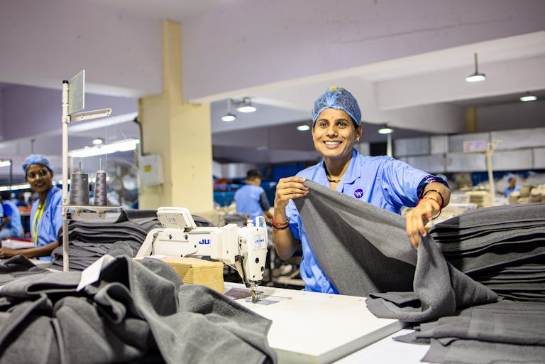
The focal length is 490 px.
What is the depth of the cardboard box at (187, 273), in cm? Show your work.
Endpoints: (158, 259), (223, 277)
Actual size ≈ 23.9 cm
Size in pixels = √((223 − 158)² + (277 − 259)²) = 67 px
Depth = focal length × actual size ÷ size in pixels = 490 × 23.9 ÷ 67 = 174.8 cm
